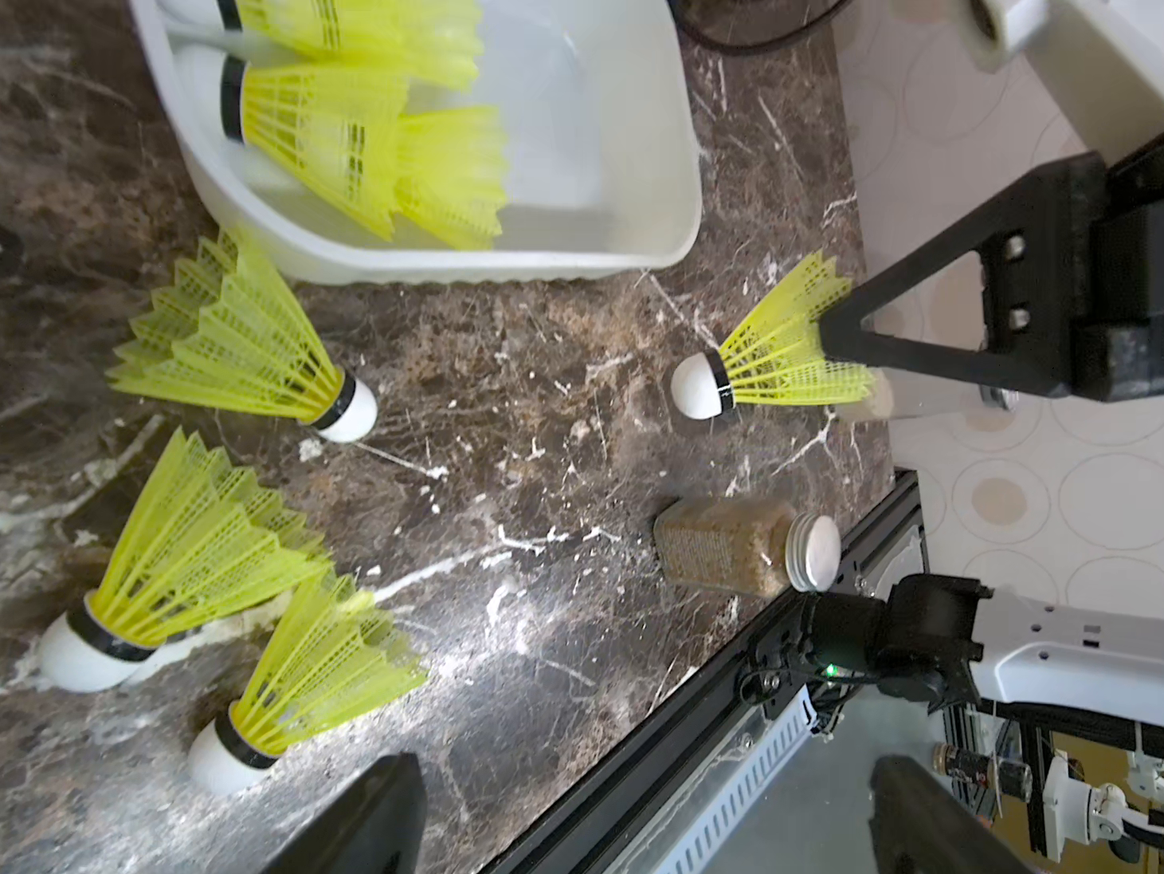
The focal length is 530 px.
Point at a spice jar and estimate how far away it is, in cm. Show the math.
Pixel: (739, 545)
Edges: (656, 548), (840, 548)
Apparent size = 840 - 656 = 184 px
Actual size ≈ 11.9 cm
Depth = focal length · actual size / apparent size = 530 · 11.9 / 184 = 34.3 cm
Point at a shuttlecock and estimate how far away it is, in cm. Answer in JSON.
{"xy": [335, 667], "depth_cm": 19.3}
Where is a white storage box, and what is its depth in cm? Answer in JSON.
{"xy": [580, 63], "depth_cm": 33.1}
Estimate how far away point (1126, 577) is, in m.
0.60
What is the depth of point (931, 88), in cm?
59.0
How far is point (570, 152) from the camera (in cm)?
32.7
